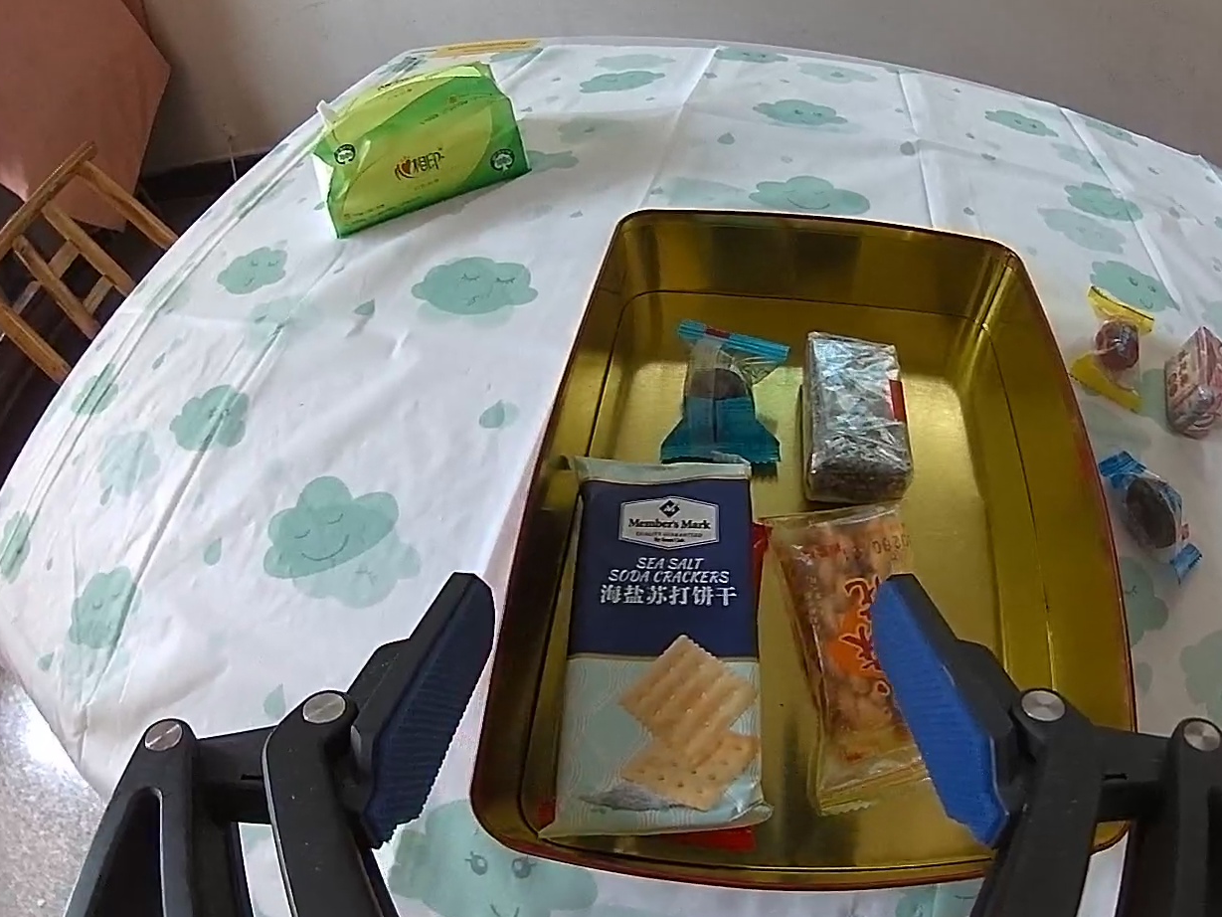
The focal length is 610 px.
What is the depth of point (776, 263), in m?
0.26
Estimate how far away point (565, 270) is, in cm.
30.4
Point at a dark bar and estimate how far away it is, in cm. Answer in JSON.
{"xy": [857, 428], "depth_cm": 20.6}
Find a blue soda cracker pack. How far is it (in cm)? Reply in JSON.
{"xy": [668, 532], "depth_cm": 18.3}
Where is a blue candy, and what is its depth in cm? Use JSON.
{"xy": [1150, 512], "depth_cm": 19.2}
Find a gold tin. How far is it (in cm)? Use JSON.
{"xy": [1076, 542], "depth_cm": 17.2}
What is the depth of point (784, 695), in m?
0.18
